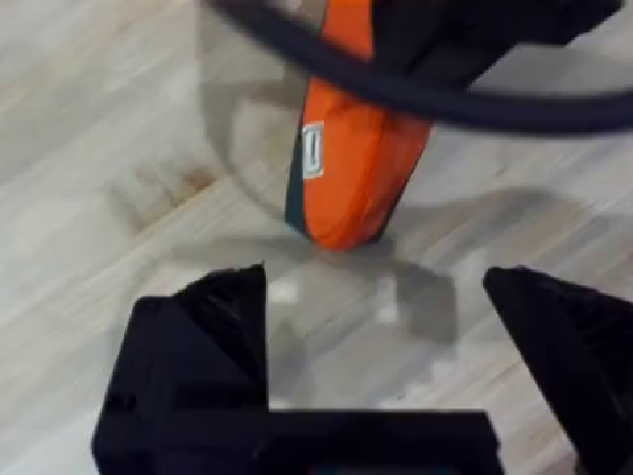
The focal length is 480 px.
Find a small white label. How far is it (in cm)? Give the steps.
Position in the image: (314, 131)
Edge pixels: (313, 124), (313, 178)
Size in the image = 178 - 124 = 54 px
Actual size: about 3.8 cm
Depth = focal length * actual size / size in the image = 480 * 3.8 / 54 = 33.8 cm
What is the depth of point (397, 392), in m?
0.37
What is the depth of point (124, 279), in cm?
37.1
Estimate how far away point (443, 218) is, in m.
0.38
